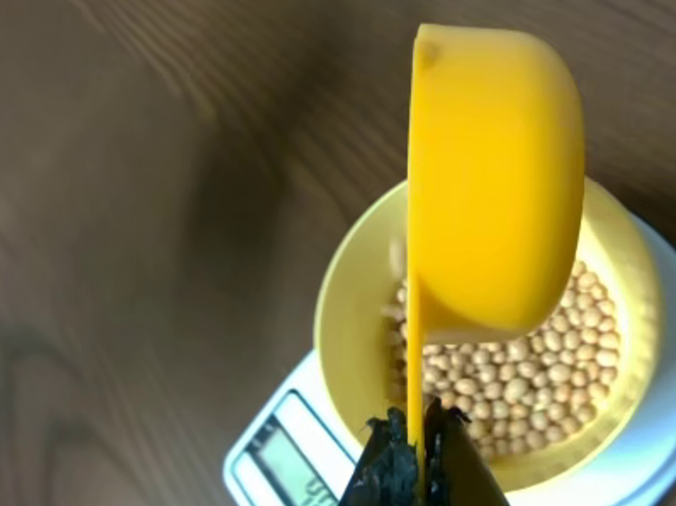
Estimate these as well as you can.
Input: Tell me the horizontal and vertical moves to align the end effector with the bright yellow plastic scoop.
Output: 0.016m to the right and 0.051m up
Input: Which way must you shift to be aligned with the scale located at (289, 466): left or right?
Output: Left
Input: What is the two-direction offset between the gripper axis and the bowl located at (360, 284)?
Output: 0.017m to the left and 0.027m down
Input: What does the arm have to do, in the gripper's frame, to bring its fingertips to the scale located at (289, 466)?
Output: 0.054m to the left, 0.123m down and 0.127m forward
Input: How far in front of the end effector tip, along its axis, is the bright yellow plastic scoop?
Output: 0.022m
